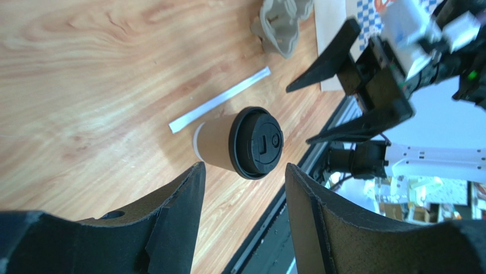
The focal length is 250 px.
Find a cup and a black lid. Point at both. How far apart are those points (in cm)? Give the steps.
Cup: at (238, 140), depth ~ 27.7 cm
Black lid: at (255, 132), depth ~ 27.5 cm
Offset in the image plane ~ 2.1 cm
Depth offset = 27.7 - 27.5 = 0.2 cm
Distance = sqrt(offset in the image plane**2 + depth offset**2) = sqrt(2.1**2 + 0.2**2) = 2.1 cm
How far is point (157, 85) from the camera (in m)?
0.302
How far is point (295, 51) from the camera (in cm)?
54.2
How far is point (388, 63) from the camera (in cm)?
25.7
